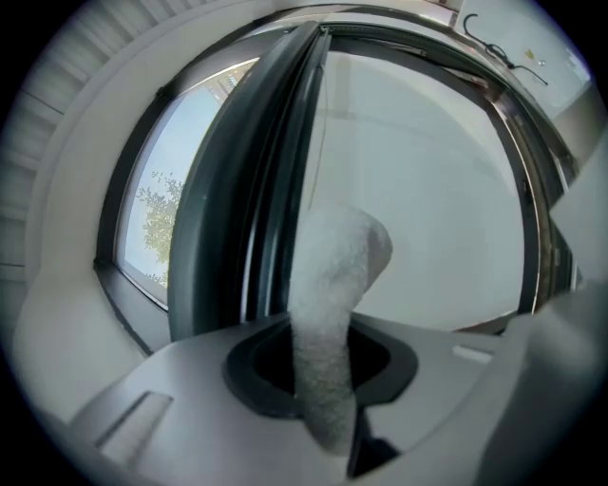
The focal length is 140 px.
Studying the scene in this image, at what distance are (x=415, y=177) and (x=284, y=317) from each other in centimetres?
28.3

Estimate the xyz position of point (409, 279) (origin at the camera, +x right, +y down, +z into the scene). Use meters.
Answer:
(0.156, 0.059, 0.189)

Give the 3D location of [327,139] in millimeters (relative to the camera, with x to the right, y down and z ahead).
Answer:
(34, -175, 215)

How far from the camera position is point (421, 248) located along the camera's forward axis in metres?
0.192

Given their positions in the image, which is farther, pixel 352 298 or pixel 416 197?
pixel 416 197

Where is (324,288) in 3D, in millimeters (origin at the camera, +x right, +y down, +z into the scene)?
(10, 28, 82)

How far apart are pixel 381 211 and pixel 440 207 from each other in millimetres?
123

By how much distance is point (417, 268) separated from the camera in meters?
0.189

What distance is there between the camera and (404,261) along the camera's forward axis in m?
0.192

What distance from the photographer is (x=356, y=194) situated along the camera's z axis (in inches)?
8.01

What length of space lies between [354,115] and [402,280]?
12.20 inches

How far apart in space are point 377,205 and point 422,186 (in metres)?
0.101

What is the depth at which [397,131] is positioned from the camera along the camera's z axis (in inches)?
8.33

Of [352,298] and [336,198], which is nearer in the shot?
[352,298]

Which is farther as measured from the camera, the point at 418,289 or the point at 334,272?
the point at 418,289

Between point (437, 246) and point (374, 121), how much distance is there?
0.258 metres

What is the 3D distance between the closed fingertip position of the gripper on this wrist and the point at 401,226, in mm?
177

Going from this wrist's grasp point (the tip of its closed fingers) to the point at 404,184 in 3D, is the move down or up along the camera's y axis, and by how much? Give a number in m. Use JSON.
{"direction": "up", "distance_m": 0.146}

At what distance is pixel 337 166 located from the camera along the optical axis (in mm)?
209

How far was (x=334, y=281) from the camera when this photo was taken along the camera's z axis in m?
0.084

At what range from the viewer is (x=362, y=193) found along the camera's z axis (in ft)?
0.667

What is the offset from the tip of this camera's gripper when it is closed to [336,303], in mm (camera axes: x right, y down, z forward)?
(9, -17, -31)

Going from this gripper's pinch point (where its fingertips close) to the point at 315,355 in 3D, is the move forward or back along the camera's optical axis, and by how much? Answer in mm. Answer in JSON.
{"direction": "back", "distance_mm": 39}

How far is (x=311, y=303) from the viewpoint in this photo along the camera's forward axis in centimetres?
8.0
